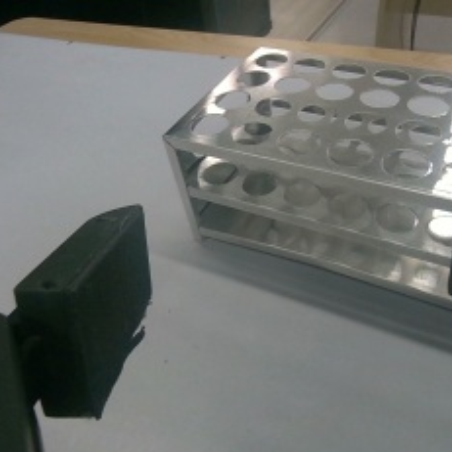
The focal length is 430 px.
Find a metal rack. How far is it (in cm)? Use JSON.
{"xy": [443, 155], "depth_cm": 17.2}
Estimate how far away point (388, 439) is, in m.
0.168
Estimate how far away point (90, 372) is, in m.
0.072
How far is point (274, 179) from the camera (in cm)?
20.1
